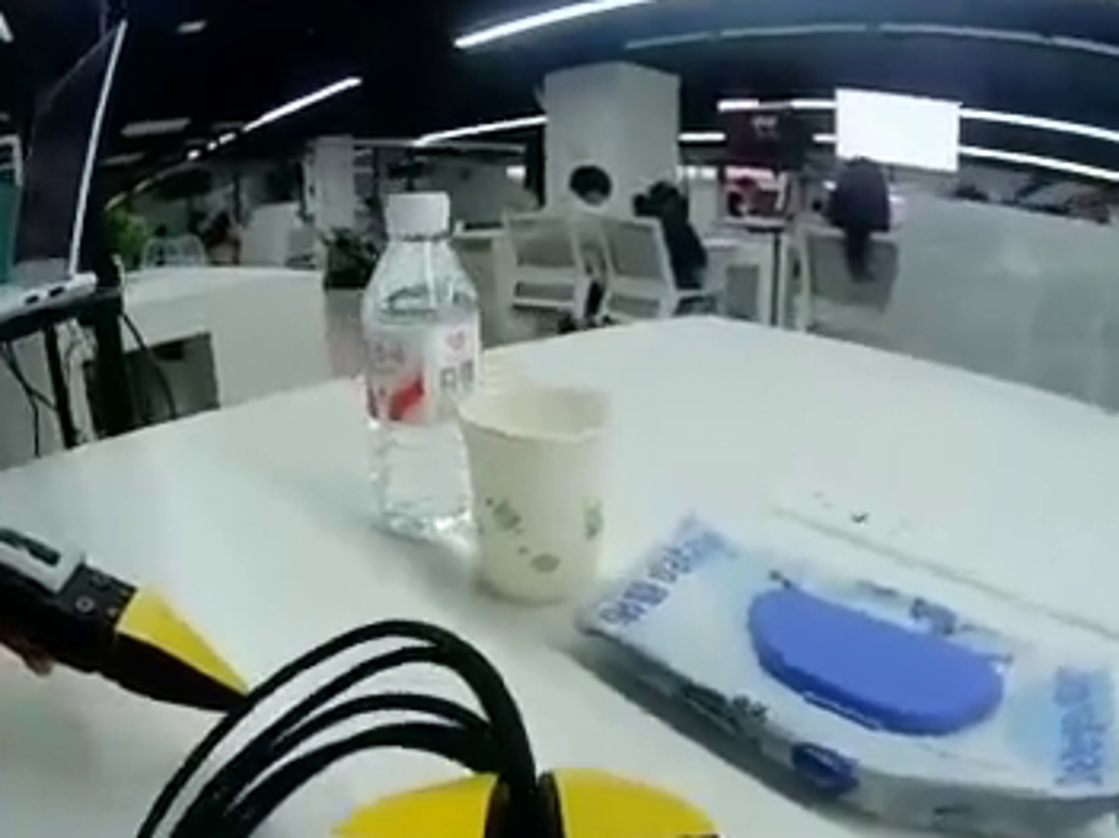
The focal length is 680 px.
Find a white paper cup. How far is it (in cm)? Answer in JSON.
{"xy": [533, 438], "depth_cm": 25.9}
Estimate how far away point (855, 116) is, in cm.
262.0
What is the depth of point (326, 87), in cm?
471.0
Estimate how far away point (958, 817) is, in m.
0.156
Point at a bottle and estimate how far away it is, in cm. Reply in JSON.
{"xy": [422, 310], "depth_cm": 31.3}
